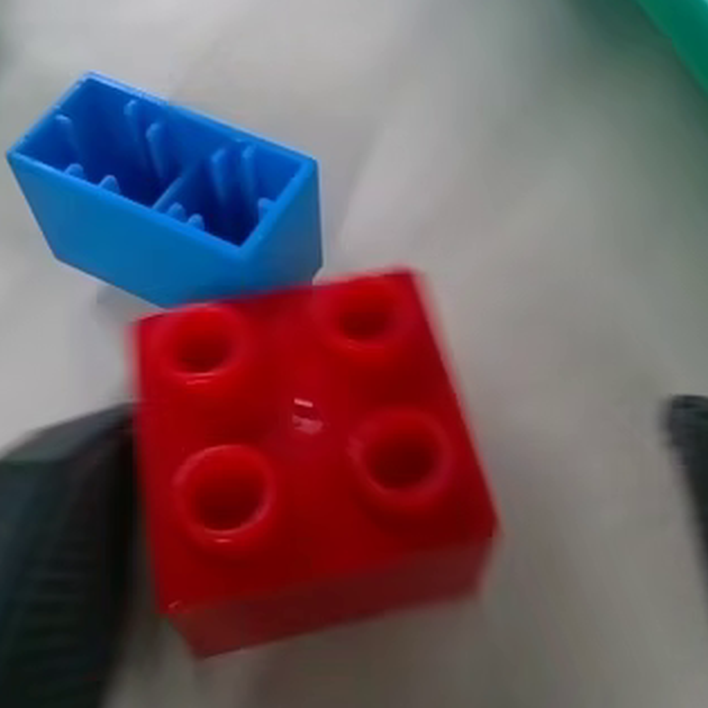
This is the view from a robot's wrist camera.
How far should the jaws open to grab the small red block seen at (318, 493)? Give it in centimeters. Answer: 3.1cm
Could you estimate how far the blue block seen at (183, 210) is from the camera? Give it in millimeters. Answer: 103mm
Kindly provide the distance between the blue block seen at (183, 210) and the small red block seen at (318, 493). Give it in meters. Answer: 0.039m
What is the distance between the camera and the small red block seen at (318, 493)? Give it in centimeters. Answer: 8.4cm
